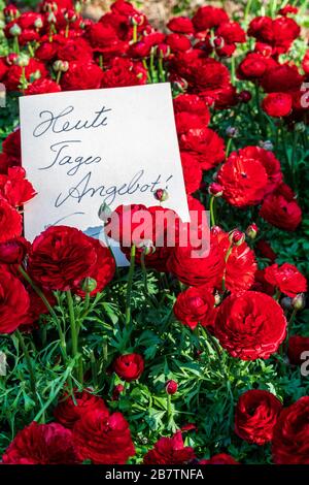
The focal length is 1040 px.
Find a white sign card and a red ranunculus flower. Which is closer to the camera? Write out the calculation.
White sign card: pixel (98, 153), depth ≈ 141.9 cm
Red ranunculus flower: pixel (250, 325), depth ≈ 113.0 cm
Depths: 113.0 < 141.9
Answer: red ranunculus flower
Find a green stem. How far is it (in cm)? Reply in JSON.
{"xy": [47, 306], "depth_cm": 118.0}
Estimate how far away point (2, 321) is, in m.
1.086
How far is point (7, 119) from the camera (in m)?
1.893
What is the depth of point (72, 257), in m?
1.103
